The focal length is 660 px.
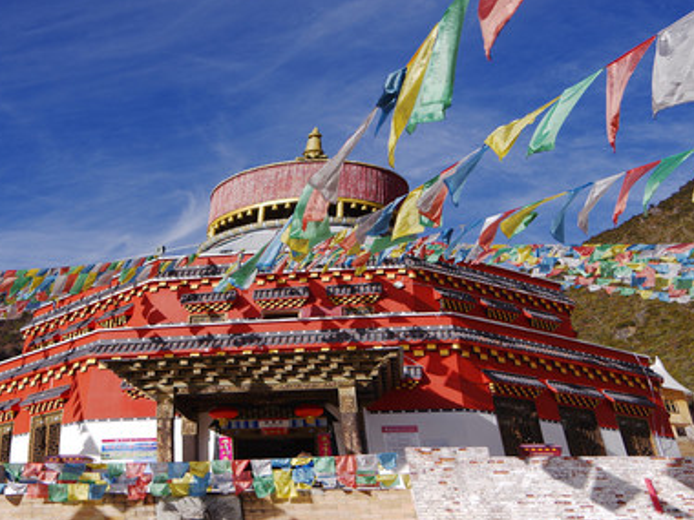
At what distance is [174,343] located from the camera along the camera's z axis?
56.3ft

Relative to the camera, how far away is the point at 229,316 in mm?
20512

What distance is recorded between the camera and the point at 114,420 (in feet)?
58.2

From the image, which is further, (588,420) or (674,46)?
(588,420)

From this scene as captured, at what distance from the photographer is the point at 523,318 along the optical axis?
24.1 metres

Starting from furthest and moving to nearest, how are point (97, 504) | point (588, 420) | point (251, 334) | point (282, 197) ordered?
point (282, 197)
point (588, 420)
point (251, 334)
point (97, 504)

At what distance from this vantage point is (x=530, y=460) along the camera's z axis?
12.5 metres

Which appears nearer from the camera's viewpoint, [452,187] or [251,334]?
[452,187]

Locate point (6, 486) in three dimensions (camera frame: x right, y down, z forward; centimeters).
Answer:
(-660, 440, 1211)

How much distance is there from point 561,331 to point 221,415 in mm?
14257

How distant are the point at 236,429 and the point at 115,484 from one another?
4620 mm

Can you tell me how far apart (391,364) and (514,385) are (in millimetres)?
5305

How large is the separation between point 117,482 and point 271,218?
49.2ft

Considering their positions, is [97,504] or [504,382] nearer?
[97,504]

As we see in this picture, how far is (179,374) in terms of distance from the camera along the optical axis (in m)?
14.9

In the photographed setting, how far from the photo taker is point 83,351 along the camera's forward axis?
1860 cm

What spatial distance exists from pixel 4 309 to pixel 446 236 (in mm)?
13141

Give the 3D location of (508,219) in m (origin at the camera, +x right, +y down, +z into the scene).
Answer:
(2.69, -0.67, 11.49)

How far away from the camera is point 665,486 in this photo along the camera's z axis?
1206cm

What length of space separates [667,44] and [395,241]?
535 cm

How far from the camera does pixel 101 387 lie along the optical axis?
1820 cm

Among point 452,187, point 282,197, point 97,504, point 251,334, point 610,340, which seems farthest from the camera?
point 610,340

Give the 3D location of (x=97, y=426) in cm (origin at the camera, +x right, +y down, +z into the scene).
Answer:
(-697, 465, 1774)
